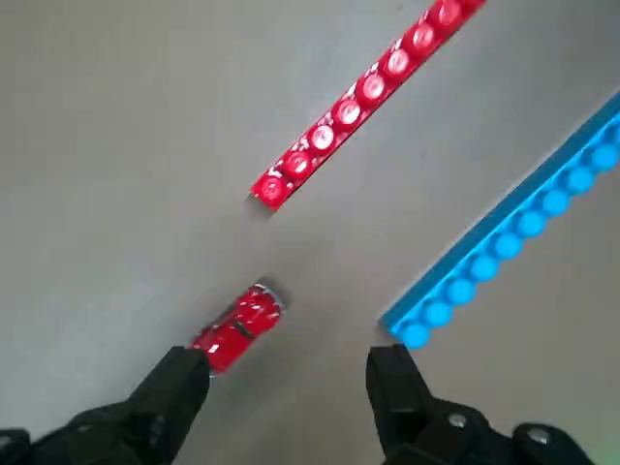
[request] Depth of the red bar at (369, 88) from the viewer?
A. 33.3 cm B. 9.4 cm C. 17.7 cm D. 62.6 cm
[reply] A
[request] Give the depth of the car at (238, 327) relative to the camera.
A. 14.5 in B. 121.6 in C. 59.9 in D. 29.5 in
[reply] A
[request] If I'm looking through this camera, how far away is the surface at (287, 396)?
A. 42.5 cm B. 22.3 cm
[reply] A
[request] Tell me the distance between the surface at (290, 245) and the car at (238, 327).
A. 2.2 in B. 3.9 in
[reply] B
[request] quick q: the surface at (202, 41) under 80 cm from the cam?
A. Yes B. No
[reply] A
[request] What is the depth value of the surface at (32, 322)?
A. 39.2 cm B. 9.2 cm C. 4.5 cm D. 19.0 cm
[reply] A
